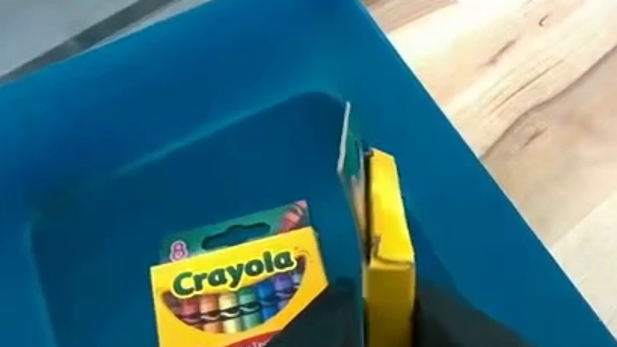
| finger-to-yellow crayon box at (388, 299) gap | 1.8 centimeters |
